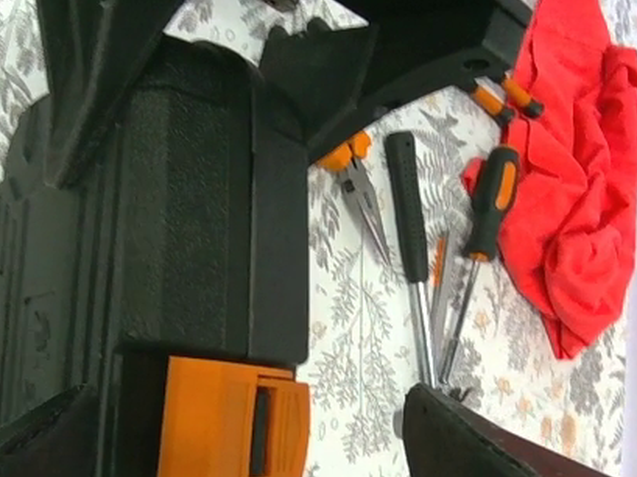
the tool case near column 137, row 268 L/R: left
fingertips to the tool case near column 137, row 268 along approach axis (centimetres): 3.2
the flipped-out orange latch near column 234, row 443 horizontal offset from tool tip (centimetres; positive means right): -0.4
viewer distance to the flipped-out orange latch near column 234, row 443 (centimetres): 16.4
